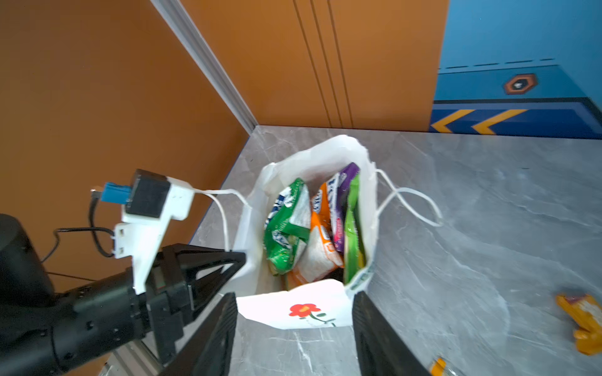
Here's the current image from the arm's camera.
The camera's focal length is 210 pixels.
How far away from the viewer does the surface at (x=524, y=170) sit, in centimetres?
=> 42.2cm
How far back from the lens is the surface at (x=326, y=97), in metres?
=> 0.615m
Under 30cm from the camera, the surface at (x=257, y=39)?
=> no
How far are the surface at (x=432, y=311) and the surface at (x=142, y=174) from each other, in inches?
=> 18.4in
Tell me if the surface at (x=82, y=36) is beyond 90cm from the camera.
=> no
